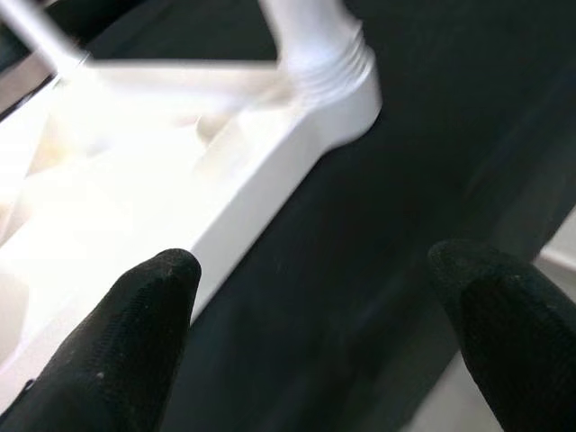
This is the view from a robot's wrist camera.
Question: What distance separates the surface at (335, 95) from the camera in centimetres? Roughly is fine.
Answer: 22 cm.

Question: Which is closest to the camera between the surface at (323, 223) and the surface at (126, 282)?
Answer: The surface at (126, 282).

Question: I'm checking: the surface at (410, 139) further than 50 cm from the camera? (yes/no)
Answer: No.

Question: Work out how far the surface at (323, 223) is from the surface at (296, 41). Answer in centimetres. Roughly is fine.
Answer: 10 cm.

Question: Which is farther from the spot the photo was taken from, the surface at (487, 274) or the surface at (296, 41)?
Answer: The surface at (296, 41).

Question: What's the range from the camera to the surface at (215, 216) in centimetres? Roughly is fine.
Answer: 20 cm.

Question: Could you tell me how far apart the surface at (335, 95) and the surface at (126, 282) really are in centimetres? Roughly is fine.
Answer: 18 cm.

Question: What's the straight distance from the surface at (410, 139) over to the surface at (215, 216) in centimetres? Roughly is fine.
Answer: 13 cm.

